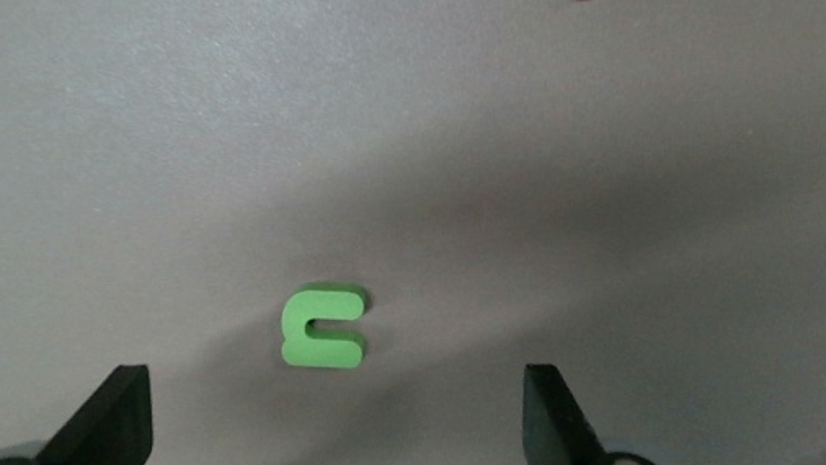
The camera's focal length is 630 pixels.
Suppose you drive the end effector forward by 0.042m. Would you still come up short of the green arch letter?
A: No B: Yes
A
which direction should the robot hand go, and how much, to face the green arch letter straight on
left 0.010m and up 0.000m
